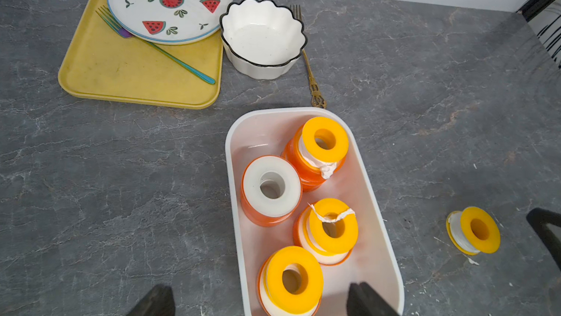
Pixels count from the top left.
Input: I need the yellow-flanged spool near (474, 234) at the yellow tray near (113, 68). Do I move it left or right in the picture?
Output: Left.
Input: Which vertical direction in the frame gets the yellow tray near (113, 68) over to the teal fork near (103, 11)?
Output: Up.
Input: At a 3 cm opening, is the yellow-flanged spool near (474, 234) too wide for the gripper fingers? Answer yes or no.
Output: Yes.
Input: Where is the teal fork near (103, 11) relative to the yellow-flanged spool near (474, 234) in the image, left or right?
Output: Left.
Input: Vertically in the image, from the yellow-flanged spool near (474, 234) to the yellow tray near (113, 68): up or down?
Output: Up.
